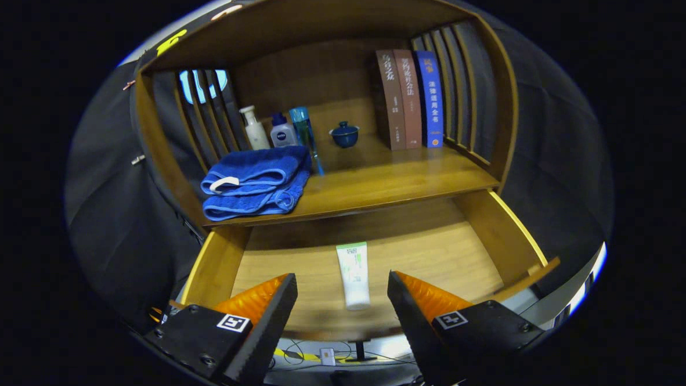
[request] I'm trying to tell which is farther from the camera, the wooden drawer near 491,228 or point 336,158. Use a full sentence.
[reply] From the camera's viewpoint, the farther of the wooden drawer near 491,228 and point 336,158 is point 336,158.
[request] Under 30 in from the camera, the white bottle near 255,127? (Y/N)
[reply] Y
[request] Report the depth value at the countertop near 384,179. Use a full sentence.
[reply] The countertop near 384,179 lies at roughly 12 in from the camera.
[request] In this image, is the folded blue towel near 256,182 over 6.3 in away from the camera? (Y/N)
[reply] Y
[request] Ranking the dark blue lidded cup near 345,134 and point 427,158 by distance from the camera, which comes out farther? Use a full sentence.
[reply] Between point 427,158 and the dark blue lidded cup near 345,134, the one that lies farther from the camera is the dark blue lidded cup near 345,134.
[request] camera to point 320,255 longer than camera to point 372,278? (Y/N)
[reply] Y
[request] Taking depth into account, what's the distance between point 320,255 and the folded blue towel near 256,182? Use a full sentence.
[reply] The segment joining point 320,255 and the folded blue towel near 256,182 has a length of 7 in.
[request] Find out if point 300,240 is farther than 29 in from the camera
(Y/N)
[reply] N
